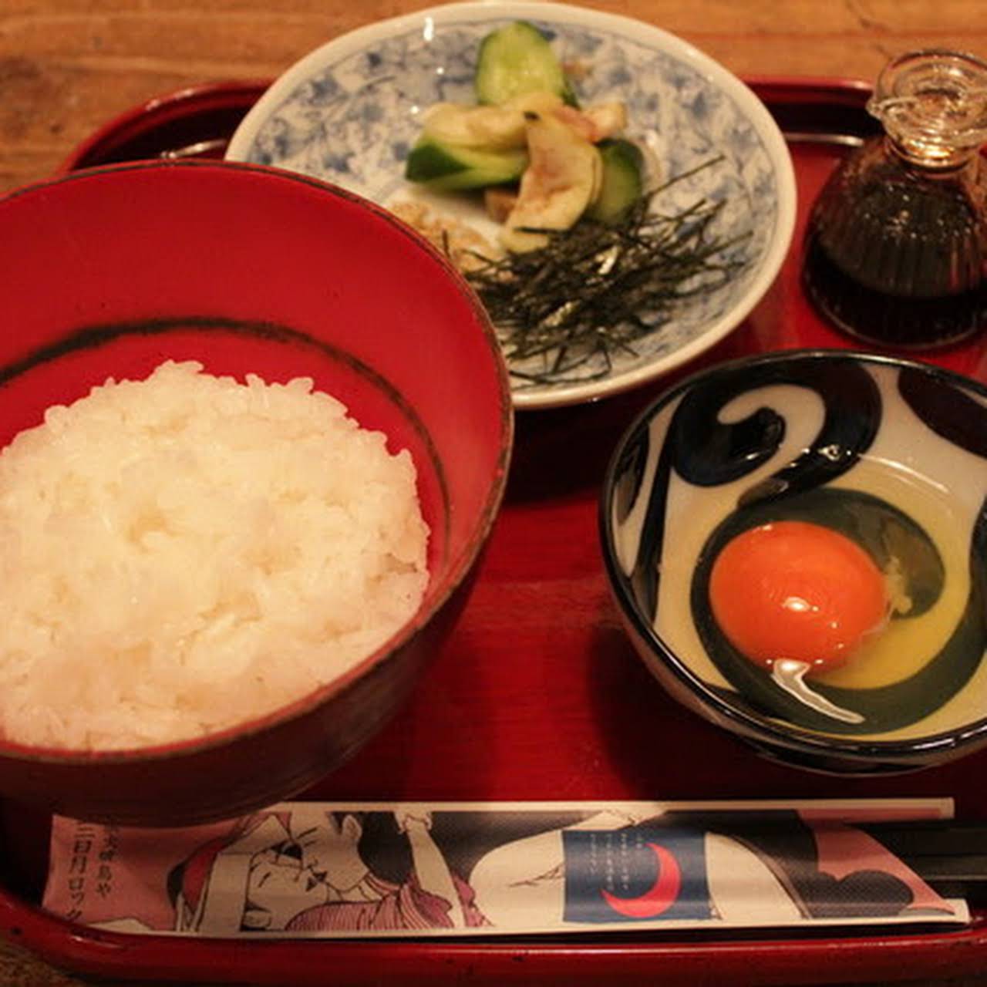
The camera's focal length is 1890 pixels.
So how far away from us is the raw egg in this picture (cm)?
The camera is 41 cm from the raw egg.
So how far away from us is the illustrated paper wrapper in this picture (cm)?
The camera is 37 cm from the illustrated paper wrapper.
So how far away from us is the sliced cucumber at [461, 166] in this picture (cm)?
The camera is 51 cm from the sliced cucumber at [461, 166].
